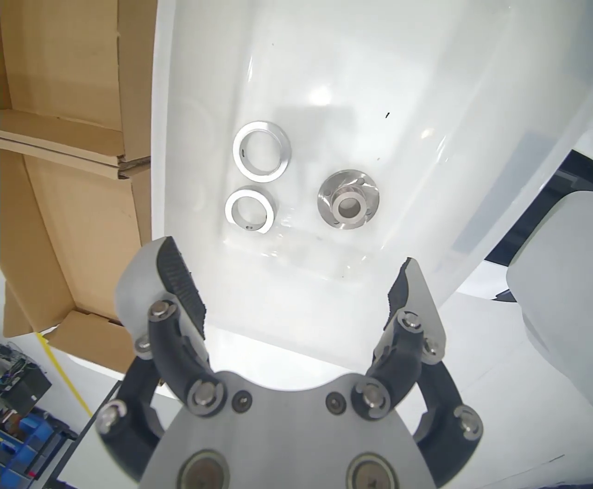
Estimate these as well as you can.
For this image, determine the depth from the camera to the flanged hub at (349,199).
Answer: Its depth is about 18.9 centimeters.
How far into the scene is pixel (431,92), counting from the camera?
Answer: Depth: 16.1 centimeters.
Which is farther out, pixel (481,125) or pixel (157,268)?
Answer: Pixel (481,125) is deeper.
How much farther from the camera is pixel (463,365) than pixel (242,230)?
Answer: Something like 105.9 centimeters.
